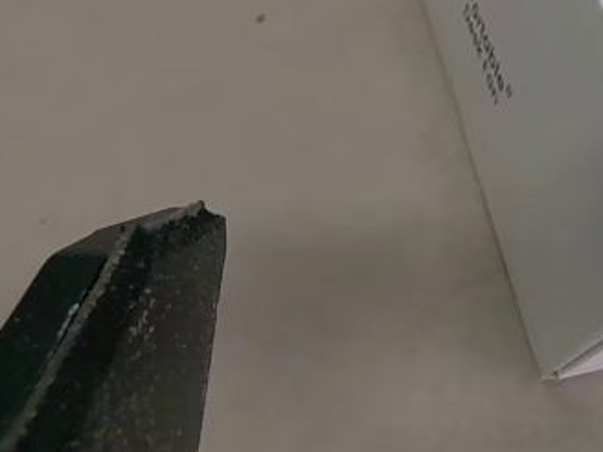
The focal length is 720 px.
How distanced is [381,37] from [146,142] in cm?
6.8

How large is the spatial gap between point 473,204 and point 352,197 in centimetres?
3.0

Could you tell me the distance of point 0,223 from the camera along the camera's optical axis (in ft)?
0.540

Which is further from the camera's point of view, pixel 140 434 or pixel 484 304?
pixel 484 304

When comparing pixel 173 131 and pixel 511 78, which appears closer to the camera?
pixel 511 78

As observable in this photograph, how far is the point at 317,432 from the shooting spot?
15.2cm

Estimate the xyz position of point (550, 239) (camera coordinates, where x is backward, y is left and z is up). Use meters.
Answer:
(-0.137, -0.049, -0.003)

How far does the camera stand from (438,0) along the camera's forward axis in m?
0.182

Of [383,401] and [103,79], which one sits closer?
[383,401]

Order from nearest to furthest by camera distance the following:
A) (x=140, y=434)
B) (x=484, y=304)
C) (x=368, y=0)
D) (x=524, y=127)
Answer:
1. (x=140, y=434)
2. (x=524, y=127)
3. (x=484, y=304)
4. (x=368, y=0)

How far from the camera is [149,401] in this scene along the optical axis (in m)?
0.074

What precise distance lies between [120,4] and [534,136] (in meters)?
0.115

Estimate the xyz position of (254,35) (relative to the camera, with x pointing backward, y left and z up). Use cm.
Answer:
(-18.9, 1.2, 5.0)

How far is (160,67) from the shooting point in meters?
0.183

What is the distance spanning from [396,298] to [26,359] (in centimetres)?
10.9

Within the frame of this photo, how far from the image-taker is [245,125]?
17.8 centimetres

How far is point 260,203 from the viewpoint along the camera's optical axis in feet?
0.558

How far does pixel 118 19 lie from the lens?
0.188 m

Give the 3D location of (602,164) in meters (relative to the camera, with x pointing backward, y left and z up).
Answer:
(-0.113, -0.049, 0.010)

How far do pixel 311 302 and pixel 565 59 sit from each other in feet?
0.251

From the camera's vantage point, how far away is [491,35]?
14.9cm

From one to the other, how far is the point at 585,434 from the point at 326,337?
61 mm

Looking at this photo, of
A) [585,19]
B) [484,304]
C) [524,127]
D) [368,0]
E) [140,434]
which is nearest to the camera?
[140,434]
